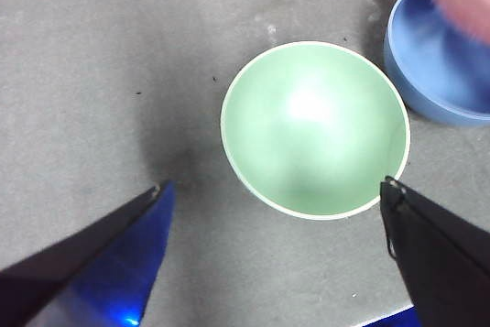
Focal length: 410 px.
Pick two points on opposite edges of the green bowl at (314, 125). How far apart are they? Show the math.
Physical size ≈ 14.5 cm
Edge pixels: (256, 195), (372, 63)
Size in pixels = √((372 − 256)² + (195 − 63)²) = 176 px
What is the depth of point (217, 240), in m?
0.357
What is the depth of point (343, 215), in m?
0.300
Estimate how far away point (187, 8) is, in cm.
44.6
